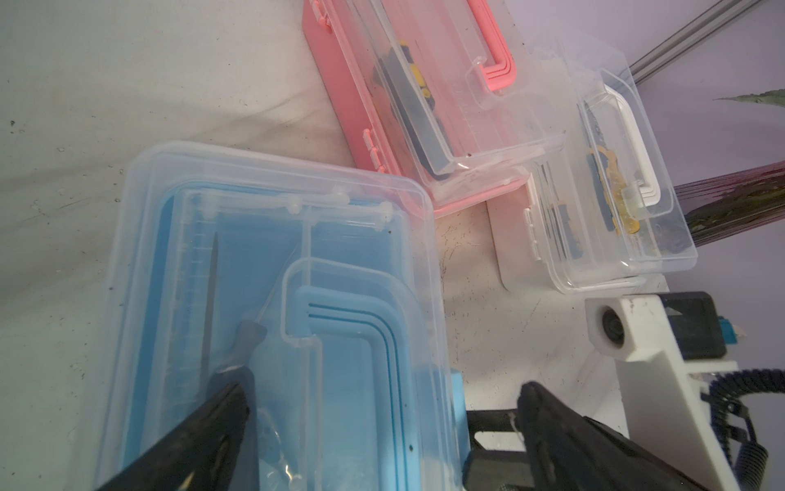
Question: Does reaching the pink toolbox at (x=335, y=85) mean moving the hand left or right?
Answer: left

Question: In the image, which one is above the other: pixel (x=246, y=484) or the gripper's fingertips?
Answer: the gripper's fingertips

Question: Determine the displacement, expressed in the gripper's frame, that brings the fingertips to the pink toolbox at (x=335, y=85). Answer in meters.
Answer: 0.052 m left / 0.094 m up / 0.248 m forward

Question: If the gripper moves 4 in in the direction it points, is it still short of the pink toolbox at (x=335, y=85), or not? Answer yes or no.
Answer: yes

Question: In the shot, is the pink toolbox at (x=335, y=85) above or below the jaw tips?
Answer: above

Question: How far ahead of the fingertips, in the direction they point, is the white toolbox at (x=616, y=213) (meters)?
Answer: 0.204 m

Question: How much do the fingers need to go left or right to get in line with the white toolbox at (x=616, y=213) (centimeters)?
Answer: 23.7 cm right

